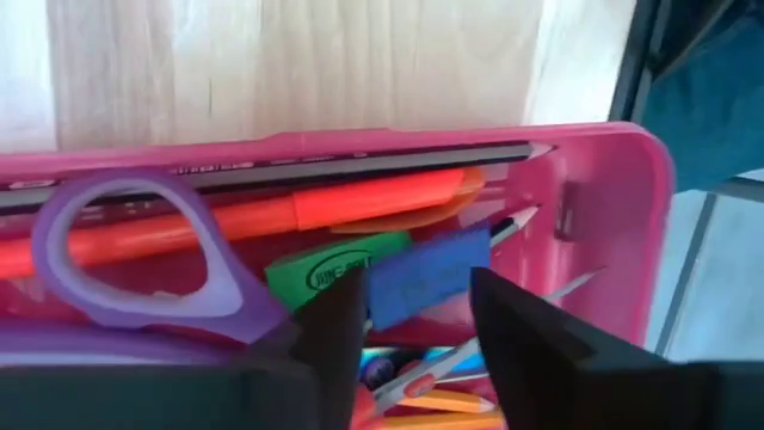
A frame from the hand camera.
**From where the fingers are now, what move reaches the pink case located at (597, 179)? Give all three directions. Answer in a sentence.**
In gripper coordinates, the offset from the fingertips to the pink case located at (597, 179) is 6.9 cm to the right, 2.0 cm up and 4.4 cm forward.

